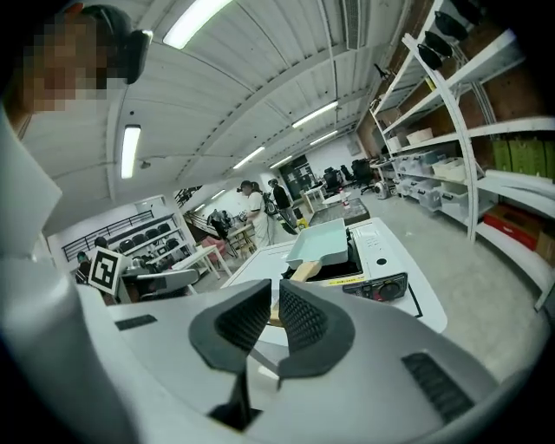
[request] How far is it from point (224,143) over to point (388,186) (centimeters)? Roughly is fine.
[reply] Around 424 centimetres, point to point.
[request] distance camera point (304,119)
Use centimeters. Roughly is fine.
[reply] I'd say 269 centimetres.
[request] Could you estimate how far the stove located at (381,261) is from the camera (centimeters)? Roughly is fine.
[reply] 24 centimetres from the camera.
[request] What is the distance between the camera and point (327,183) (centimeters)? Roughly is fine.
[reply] Somewhere near 458 centimetres.
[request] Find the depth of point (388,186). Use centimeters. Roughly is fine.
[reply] 257 centimetres from the camera.
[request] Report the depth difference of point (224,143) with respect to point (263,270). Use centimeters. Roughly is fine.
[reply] Point (224,143) is farther by 238 centimetres.
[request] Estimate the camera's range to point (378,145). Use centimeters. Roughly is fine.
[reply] Point (378,145) sits about 291 centimetres away.
